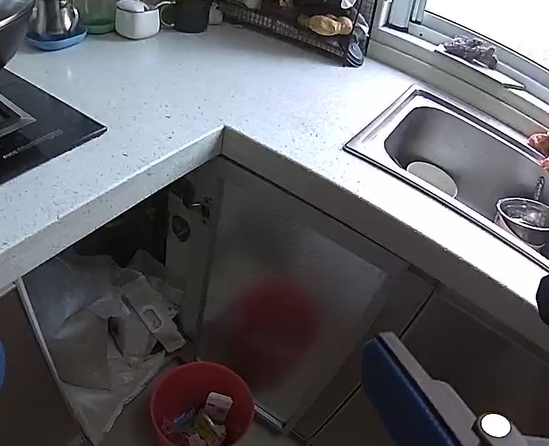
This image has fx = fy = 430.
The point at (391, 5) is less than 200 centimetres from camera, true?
Yes
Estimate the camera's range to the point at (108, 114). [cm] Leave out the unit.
53.8
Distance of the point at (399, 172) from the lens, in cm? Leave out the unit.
55.8
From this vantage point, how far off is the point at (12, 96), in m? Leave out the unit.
0.522
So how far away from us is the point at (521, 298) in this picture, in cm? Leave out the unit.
43.5
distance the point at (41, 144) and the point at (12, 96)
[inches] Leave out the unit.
6.1
